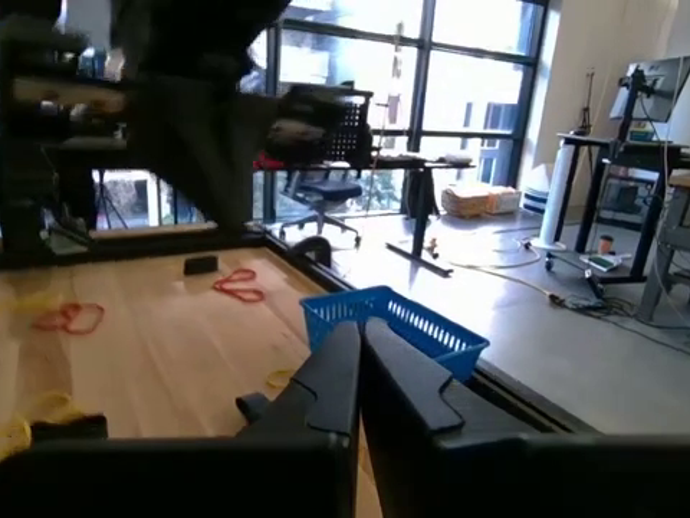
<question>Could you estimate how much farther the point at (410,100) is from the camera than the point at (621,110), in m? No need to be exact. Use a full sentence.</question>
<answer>The camera's distance to the point at (410,100) is greater than its distance to the point at (621,110) by 1.3 metres.</answer>
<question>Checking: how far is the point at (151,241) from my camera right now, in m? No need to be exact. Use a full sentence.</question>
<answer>The camera is separated from the point at (151,241) by 0.8 metres.</answer>
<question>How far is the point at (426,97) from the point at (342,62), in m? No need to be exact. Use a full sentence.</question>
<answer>The Euclidean distance from the point at (426,97) to the point at (342,62) measures 0.9 metres.</answer>
